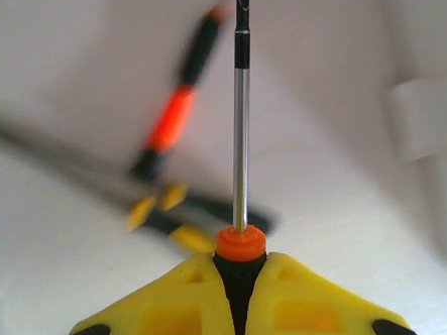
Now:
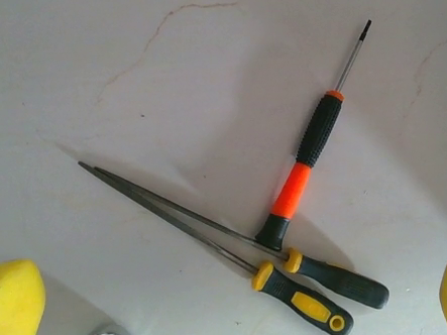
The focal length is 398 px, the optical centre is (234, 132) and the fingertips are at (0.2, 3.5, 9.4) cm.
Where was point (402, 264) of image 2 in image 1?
[291, 195]
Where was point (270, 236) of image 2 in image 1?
[147, 168]
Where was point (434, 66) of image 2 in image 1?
out of view
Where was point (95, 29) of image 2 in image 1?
out of view
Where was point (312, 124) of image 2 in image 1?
[193, 47]
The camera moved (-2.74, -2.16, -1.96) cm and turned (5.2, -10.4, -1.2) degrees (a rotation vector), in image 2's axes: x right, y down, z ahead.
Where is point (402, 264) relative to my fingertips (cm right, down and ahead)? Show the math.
Same point in image 1: (291, 195)
Lens distortion: small
Corrected for the turn = (291, 195) rotated by (-5.2, 10.4, 1.2) degrees = (368, 239)
Disparity in x = 368 - 402 = -34 px
Pixels from centre = 368 - 234 = 134 px
Depth = (focal length · move right - pixels from centre · move ahead) / disparity = (398 · (-2.74) - 134 · (-1.96)) / (-34) = (-1090.52 - (-262.64)) / (-34) = -827.88 / (-34) = 24.3 cm
Right of the camera = (x - centre x) · depth / focal length = (402 - 234) · 24.3 / 398 = 10.3 cm
Down from the camera = (y - centre y) · depth / focal length = (264 - 132) · 24.3 / 398 = 8.1 cm
From the fingertips = (right, down, depth) - fingertips = (10.3, 8.1, 24.3) - (0.2, 3.5, 9.4) = (10.1, 4.6, 14.9) cm
Is that point where the fingertips would close? no
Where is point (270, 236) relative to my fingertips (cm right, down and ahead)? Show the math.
Same point in image 1: (147, 168)
Lens distortion: small
Corrected for the turn = (147, 168) rotated by (-5.2, 10.4, 1.2) degrees = (219, 203)
Disparity in x = 219 - 270 = -51 px
Pixels from centre = 219 - 234 = -15 px
Depth = (focal length · move right - pixels from centre · move ahead) / disparity = (398 · (-2.74) - (-15) · (-1.96)) / (-51) = (-1090.52 - 29.4) / (-51) = -1119.92 / (-51) = 22.0 cm
Right of the camera = (x - centre x) · depth / focal length = (270 - 234) · 22.0 / 398 = 2.0 cm
Down from the camera = (y - centre y) · depth / focal length = (236 - 132) · 22.0 / 398 = 5.7 cm
From the fingertips = (right, down, depth) - fingertips = (2.0, 5.7, 22.0) - (0.2, 3.5, 9.4) = (1.8, 2.2, 12.6) cm
Is that point where the fingertips would close? no
